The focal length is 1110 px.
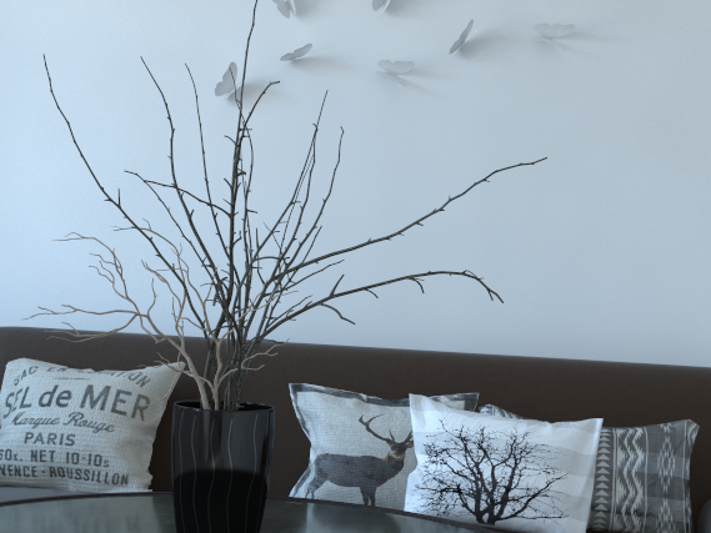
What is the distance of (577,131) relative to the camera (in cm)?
311

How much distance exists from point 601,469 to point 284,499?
74 centimetres

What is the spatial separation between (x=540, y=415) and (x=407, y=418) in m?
0.38

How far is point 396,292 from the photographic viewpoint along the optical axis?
125 inches

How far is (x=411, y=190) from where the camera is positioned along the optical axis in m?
3.18

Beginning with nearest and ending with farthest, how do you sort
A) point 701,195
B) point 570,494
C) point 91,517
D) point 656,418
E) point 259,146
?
1. point 91,517
2. point 570,494
3. point 656,418
4. point 701,195
5. point 259,146

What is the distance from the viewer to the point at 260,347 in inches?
119

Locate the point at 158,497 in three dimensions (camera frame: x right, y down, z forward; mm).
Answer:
(-443, 518, 2469)

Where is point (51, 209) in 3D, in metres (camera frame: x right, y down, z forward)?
(-0.93, -0.18, 3.36)

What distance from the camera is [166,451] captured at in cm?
296

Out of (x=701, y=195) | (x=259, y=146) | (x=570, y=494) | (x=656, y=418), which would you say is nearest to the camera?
(x=570, y=494)

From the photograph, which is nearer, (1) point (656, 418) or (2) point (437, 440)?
(2) point (437, 440)

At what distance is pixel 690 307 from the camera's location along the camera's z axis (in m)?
3.05

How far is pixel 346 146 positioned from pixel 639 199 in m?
0.83

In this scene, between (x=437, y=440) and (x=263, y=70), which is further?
(x=263, y=70)

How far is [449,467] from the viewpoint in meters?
2.56

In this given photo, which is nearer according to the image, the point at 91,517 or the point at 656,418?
the point at 91,517

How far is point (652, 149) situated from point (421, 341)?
0.83 meters

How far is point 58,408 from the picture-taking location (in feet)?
9.30

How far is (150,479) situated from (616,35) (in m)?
1.74

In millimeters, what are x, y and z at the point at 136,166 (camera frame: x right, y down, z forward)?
(-661, -302, 3319)

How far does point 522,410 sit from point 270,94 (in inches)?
46.5

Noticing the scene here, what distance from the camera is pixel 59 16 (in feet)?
11.1
